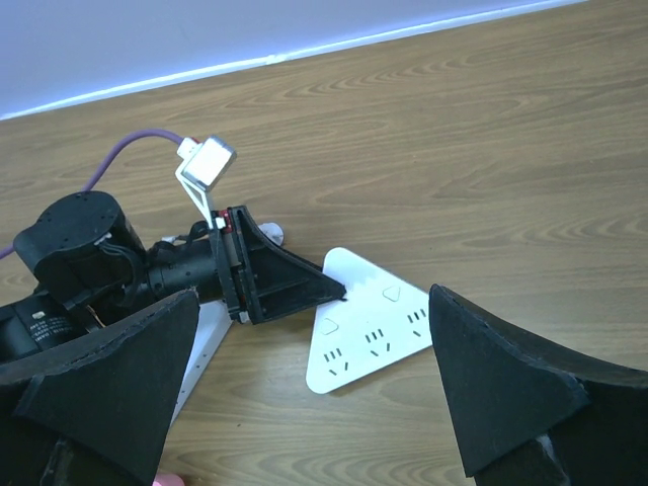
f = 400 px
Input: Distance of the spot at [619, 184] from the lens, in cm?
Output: 38.4
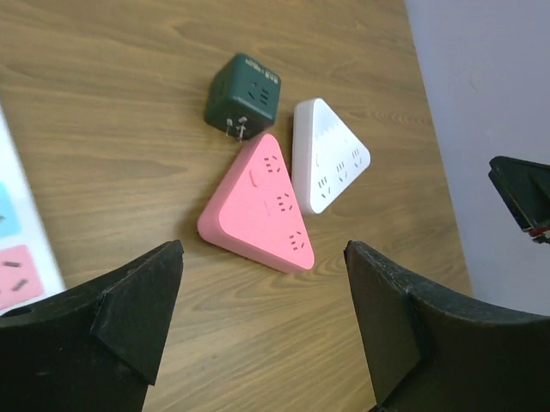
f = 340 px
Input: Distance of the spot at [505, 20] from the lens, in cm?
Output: 61.4
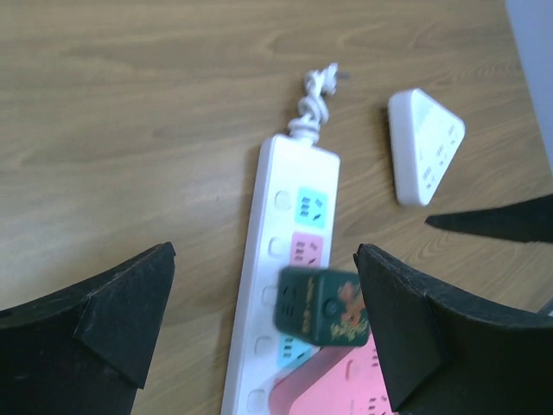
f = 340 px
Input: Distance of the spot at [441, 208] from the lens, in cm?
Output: 46.0
